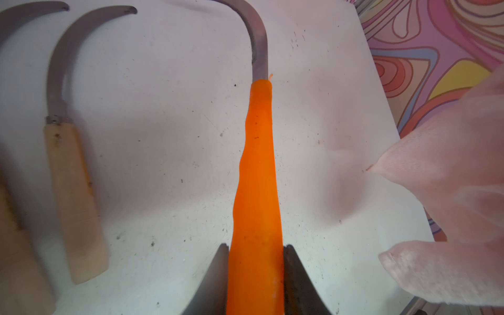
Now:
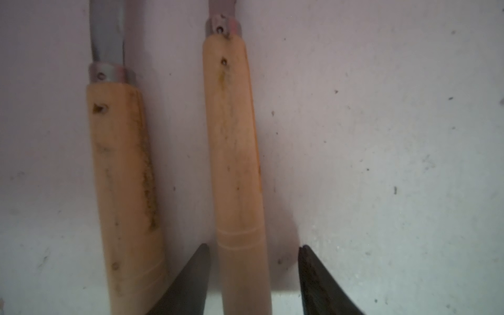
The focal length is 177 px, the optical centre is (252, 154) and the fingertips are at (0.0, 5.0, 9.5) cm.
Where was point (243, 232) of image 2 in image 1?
[76, 214]
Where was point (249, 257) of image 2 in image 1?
[81, 226]
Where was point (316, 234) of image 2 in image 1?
[140, 214]
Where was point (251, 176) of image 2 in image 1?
[81, 186]
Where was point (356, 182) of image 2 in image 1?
[159, 181]
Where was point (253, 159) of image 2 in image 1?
[81, 178]
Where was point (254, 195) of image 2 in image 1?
[82, 195]
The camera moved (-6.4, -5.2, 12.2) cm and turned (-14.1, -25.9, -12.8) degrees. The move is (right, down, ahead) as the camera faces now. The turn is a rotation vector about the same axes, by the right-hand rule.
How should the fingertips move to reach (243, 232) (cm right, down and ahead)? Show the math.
In image 1: (76, 214)
Lens distortion: small
With the camera's turn undone = (76, 214) rotated by (14.1, 25.9, 12.8) degrees = (191, 137)
Disparity in y = 137 - 232 = -95 px
Pixels from centre = 137 - 154 = -17 px
Depth = (focal length × move down - pixels from centre × move ahead) / disparity = (177 × (-5.2) - (-17) × 12.2) / (-95) = (-920.4 - (-207.4)) / (-95) = -713 / (-95) = 7.5 cm
Right of the camera ≈ -0.4 cm
Down from the camera ≈ 3.1 cm
From the fingertips = (right, down, depth) - fingertips = (-0.4, 3.1, 7.5) - (0.0, 5.0, 9.5) = (-0.4, -1.9, -2.0) cm
Is that point where the fingertips would close? no
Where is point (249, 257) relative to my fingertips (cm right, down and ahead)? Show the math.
In image 1: (81, 226)
Lens distortion: small
With the camera's turn undone = (81, 226) rotated by (14.1, 25.9, 12.8) degrees = (193, 147)
Disparity in y = 147 - 257 = -110 px
Pixels from centre = 147 - 154 = -7 px
Depth = (focal length × move down - pixels from centre × move ahead) / disparity = (177 × (-5.2) - (-7) × 12.2) / (-110) = (-920.4 - (-85.4)) / (-110) = -835 / (-110) = 7.6 cm
Right of the camera ≈ -0.1 cm
Down from the camera ≈ 4.1 cm
From the fingertips = (right, down, depth) - fingertips = (-0.1, 4.1, 7.6) - (0.0, 5.0, 9.5) = (-0.1, -0.9, -1.9) cm
Is that point where the fingertips would close? maybe
